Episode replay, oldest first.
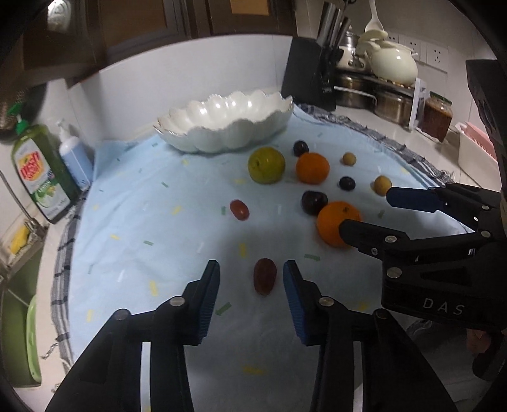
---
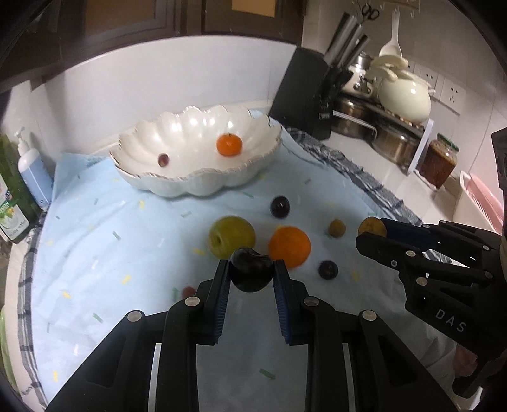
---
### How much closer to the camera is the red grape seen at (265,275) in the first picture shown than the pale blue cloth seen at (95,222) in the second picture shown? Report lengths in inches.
2.8

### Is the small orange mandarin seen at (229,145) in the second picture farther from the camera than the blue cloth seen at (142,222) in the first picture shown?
Yes

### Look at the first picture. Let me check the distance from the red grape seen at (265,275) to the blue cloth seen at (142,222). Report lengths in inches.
6.9

